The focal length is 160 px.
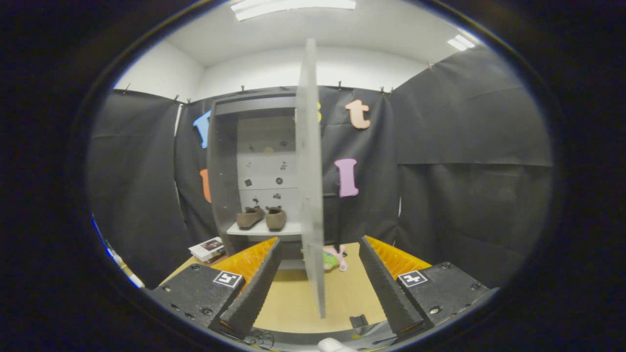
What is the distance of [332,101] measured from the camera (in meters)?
1.06

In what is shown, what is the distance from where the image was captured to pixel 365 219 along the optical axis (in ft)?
3.73

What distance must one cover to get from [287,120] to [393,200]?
0.96m

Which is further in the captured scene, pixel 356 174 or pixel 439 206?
pixel 356 174

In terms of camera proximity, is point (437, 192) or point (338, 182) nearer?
point (437, 192)

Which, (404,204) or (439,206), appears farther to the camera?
(404,204)

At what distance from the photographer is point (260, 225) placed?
2.194ft

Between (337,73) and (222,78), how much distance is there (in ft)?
3.72

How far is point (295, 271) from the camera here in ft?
2.37

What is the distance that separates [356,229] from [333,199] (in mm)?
336

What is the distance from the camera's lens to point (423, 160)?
81.7cm

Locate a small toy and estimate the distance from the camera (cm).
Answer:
(333, 258), 73.4 cm

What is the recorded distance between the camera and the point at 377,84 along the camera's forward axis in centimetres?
112.6

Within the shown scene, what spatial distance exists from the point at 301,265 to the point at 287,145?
0.69 meters

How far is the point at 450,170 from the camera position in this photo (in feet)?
2.08

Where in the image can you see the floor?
(293, 303)

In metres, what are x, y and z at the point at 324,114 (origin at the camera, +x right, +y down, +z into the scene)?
(0.045, -0.558, 1.061)

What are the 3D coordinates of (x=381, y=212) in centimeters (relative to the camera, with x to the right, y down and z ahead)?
(47.6, 26.1, 113.0)

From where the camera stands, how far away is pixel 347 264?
77.1cm

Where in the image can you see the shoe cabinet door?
(311, 195)
